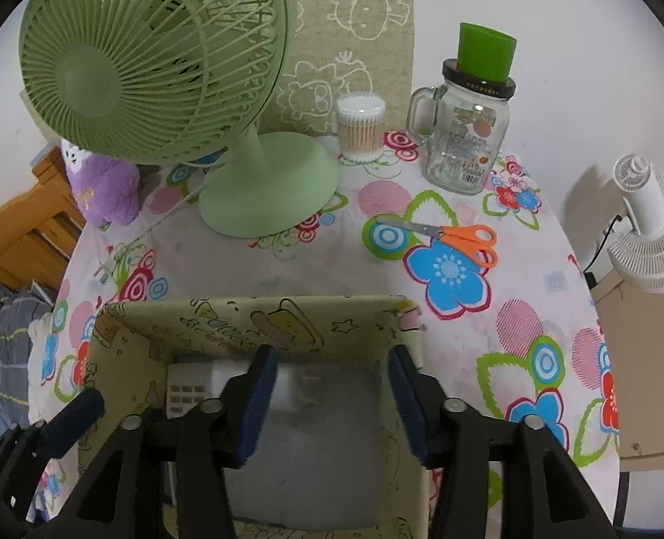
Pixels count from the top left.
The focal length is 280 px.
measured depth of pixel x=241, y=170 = 27.9 centimeters.
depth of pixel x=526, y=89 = 27.9 centimeters.
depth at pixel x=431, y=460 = 6.0 centimeters.
